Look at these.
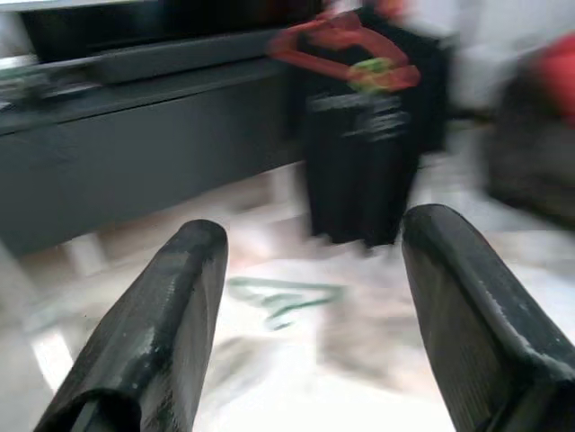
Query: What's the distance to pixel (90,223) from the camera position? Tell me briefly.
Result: I'd estimate 1005 millimetres.
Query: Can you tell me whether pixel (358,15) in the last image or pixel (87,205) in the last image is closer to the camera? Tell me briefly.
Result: That's pixel (358,15) in the last image.
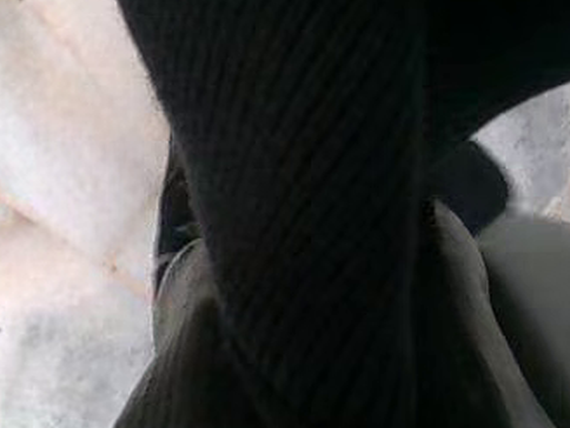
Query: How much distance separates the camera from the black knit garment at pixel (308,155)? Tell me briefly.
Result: The camera is 55 millimetres from the black knit garment at pixel (308,155).
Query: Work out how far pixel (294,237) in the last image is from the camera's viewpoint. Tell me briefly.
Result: The depth is 56 millimetres.
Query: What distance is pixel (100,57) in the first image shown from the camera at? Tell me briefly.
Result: Pixel (100,57) in the first image shown sits about 966 millimetres away.
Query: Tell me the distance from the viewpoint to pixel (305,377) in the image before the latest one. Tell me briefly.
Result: Pixel (305,377) in the image before the latest one sits about 896 millimetres away.
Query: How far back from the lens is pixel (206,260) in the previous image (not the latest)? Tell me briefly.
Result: Maybe 78 millimetres.
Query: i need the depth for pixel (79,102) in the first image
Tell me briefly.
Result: The depth is 883 millimetres.
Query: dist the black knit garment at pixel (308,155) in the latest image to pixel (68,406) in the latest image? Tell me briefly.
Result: My estimate is 629 millimetres.
